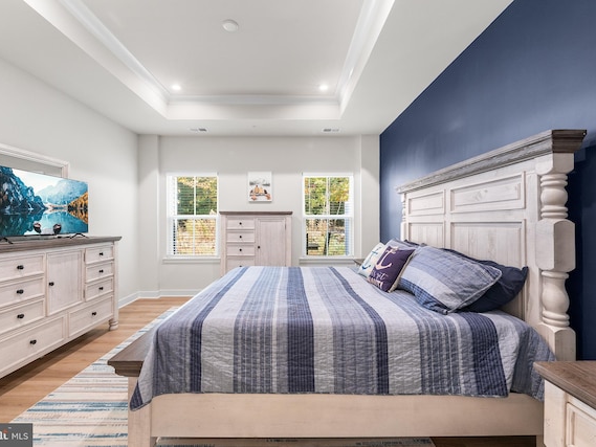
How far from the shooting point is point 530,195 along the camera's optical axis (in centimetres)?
153

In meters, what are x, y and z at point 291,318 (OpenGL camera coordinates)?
(-0.03, -0.47, -1.45)

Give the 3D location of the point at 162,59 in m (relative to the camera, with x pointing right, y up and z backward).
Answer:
(-1.39, 1.69, -3.00)

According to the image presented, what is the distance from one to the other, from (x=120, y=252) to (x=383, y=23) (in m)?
4.21

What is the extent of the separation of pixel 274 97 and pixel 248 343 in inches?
134

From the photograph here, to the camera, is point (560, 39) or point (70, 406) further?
point (70, 406)

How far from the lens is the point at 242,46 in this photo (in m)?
2.77

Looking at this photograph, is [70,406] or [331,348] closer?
[331,348]

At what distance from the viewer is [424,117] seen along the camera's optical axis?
3.07m

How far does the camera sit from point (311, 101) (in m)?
3.93

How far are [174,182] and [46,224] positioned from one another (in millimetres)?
2256

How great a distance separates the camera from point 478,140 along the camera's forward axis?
2.21 meters

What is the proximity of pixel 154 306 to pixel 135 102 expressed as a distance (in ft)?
8.93

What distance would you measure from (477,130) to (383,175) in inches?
87.9

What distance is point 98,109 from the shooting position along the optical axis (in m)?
3.61

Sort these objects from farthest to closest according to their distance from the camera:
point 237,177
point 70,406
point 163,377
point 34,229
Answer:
point 237,177 → point 34,229 → point 70,406 → point 163,377

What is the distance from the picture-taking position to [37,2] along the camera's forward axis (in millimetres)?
1960

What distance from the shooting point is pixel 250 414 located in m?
1.36

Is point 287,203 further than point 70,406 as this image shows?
Yes

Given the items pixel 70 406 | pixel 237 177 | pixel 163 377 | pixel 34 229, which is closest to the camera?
pixel 163 377

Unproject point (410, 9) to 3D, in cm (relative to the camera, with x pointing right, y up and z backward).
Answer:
(73, 139, -191)

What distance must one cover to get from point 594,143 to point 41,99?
427 cm

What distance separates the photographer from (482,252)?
192 cm
